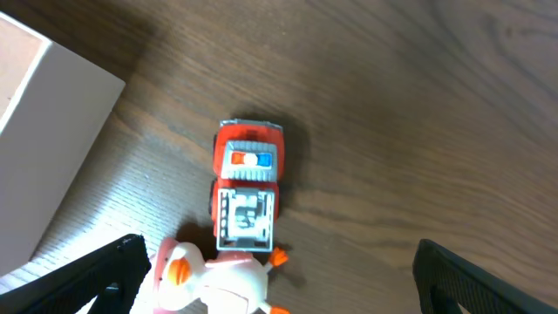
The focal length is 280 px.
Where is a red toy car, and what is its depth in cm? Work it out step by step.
Pixel: (248, 145)
Edges: (243, 249), (251, 120)
Size in pixels = √((251 - 243)² + (249 - 120)²) = 129 px
Real size ≈ 10.2 cm
Distance = focal length × real size / size in pixels = 280 × 10.2 / 129 = 22.1 cm
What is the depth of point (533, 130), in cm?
31.1
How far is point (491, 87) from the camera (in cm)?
30.4
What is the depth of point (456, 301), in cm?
7.4
